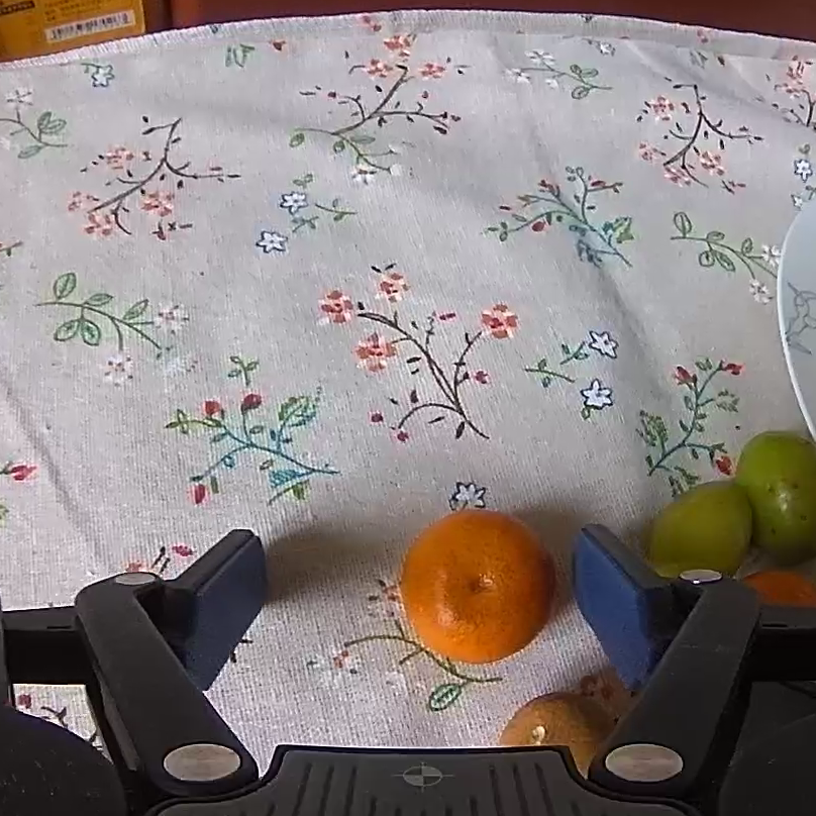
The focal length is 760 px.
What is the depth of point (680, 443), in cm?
20.0
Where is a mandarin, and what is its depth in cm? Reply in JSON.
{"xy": [477, 599], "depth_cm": 14.6}
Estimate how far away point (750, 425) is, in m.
0.205
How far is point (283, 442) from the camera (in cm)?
18.5
